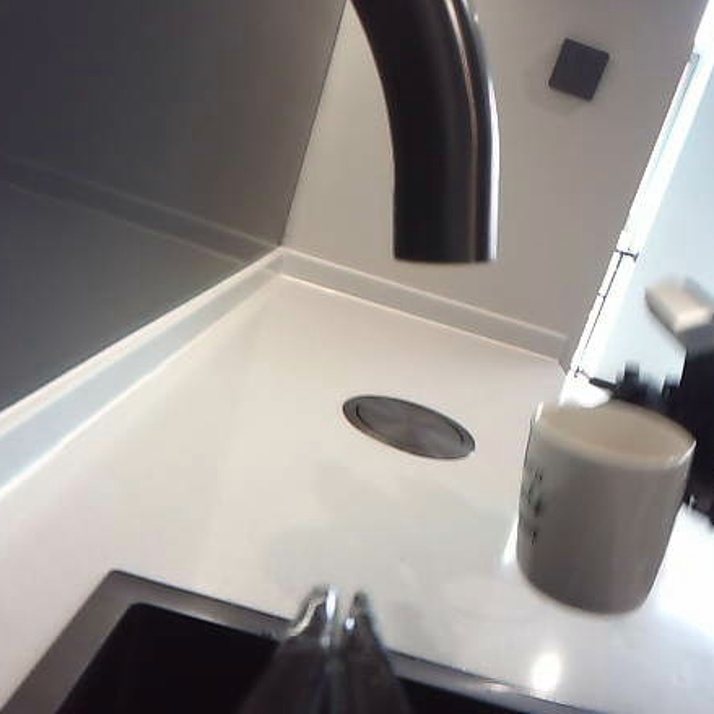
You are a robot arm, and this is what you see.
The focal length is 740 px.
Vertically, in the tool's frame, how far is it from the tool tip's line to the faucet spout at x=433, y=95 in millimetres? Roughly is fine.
up 48 mm
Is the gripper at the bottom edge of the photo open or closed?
Nearly closed
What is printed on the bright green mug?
The mug isn't bright green; it's whitish, with dark markings that are too blurry to read.
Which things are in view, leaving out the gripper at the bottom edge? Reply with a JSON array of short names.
["faucet spout", "mug", "sink", "countertop", "round metal disc in the countertop", "dark square on the wall"]
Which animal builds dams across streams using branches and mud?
The beaver builds dams out of branches and mud.
